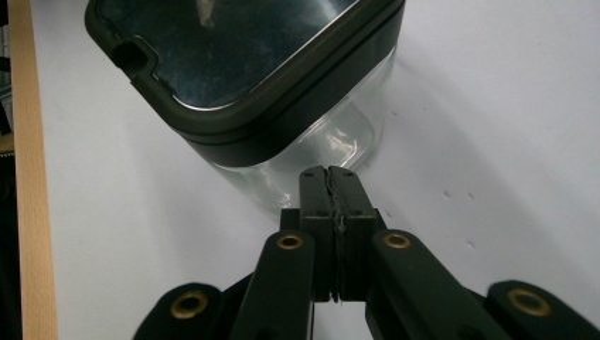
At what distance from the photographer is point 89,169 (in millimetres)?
175

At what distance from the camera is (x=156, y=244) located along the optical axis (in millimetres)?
152

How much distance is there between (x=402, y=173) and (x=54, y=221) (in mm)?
185

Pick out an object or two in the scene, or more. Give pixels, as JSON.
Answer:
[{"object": "lid", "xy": [241, 57]}]

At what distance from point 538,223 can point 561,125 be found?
4.9cm

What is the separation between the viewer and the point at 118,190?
16.7 cm

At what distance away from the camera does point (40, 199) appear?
0.192m

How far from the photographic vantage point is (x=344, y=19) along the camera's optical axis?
79mm

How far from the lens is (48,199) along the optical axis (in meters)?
0.171

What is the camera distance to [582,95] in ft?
0.466

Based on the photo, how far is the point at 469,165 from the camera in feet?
0.458

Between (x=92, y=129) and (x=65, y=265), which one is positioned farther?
(x=92, y=129)

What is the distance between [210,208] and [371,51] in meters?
0.105

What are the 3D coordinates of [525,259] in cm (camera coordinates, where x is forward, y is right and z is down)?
(12.2, 9.1, 3.6)

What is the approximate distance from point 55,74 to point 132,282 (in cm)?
16.0

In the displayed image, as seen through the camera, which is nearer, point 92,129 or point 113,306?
point 113,306

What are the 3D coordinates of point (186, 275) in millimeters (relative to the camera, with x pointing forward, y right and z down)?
(143, -53, 49)
